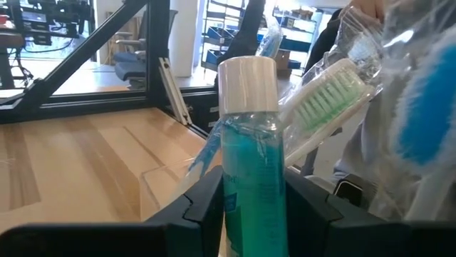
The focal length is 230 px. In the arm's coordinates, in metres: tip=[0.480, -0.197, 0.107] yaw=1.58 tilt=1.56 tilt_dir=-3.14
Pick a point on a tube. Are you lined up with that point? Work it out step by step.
Tube: at (251, 164)
Where the gripper would land, going straight down: (250, 170)
Error right in the picture ≈ -0.004 m
Error up in the picture ≈ -0.024 m, after correcting for the viewing angle (in raw pixels, the point is above the landing spot)
Picture right, in the arm's axes = (cos(yaw), sin(yaw)) = (cos(1.58), sin(1.58)) = (-0.009, 1.000)
Picture up, in the arm's axes = (-sin(yaw), cos(yaw)) = (-1.000, -0.009)
Move = error right × picture right + error up × picture up = -0.004 × (-0.009, 1.000) + (-0.024) × (-1.000, -0.009) = (0.024, -0.004) m
Goal = tip + move = (0.480, -0.197) + (0.024, -0.004) = (0.504, -0.201) m
Length of the move = √(0.024² + (-0.004)²) = 0.024 m
Lined up (within 0.02 m)? 0.024 ≥ 0.02, so no
